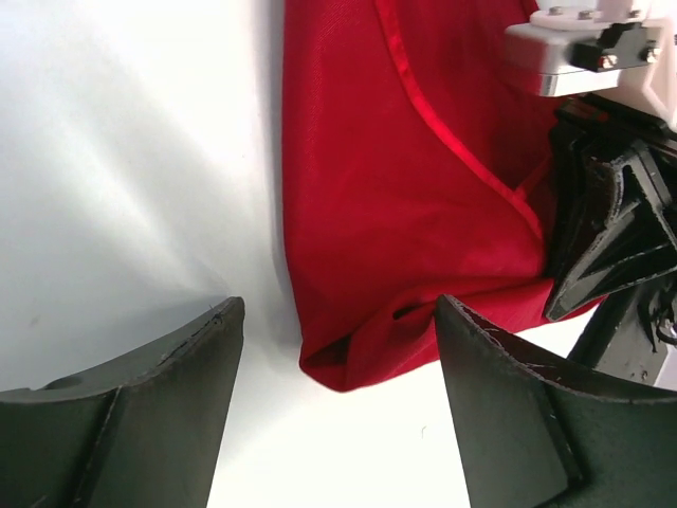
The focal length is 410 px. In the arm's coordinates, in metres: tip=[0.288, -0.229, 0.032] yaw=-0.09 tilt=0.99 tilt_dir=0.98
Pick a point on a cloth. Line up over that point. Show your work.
Cloth: at (419, 196)
Going straight down, the gripper lands at: (302, 298)
Error right in the image ≈ 0.063 m
Error up in the image ≈ 0.044 m
Image right, in the arm's axes = (cos(yaw), sin(yaw)) = (cos(-0.09), sin(-0.09)) = (0.996, -0.090)
Image up, in the arm's axes = (-sin(yaw), cos(yaw)) = (0.090, 0.996)
Move = error right × image right + error up × image up = 0.063 × (0.996, -0.090) + 0.044 × (0.090, 0.996) = (0.067, 0.038) m
Goal = tip + move = (0.288, -0.229) + (0.067, 0.038) = (0.355, -0.191) m
Length of the move = √(0.067² + 0.038²) = 0.077 m
Lined up before moving (within 0.02 m)? 0.077 ≥ 0.02, so no
